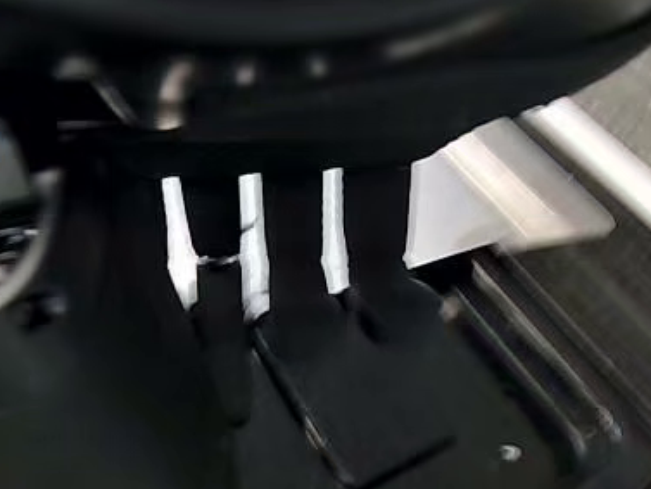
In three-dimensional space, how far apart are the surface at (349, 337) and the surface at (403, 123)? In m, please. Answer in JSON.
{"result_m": 0.120}
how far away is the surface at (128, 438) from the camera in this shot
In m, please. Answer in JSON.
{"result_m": 0.059}
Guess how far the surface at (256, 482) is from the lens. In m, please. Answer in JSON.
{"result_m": 0.135}
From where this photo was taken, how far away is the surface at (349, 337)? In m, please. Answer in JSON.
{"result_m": 0.177}
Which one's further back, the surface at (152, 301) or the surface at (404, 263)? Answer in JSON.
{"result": "surface at (404, 263)"}
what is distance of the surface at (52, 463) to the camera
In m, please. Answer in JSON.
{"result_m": 0.053}
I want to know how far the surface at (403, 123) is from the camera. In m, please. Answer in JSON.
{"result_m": 0.066}
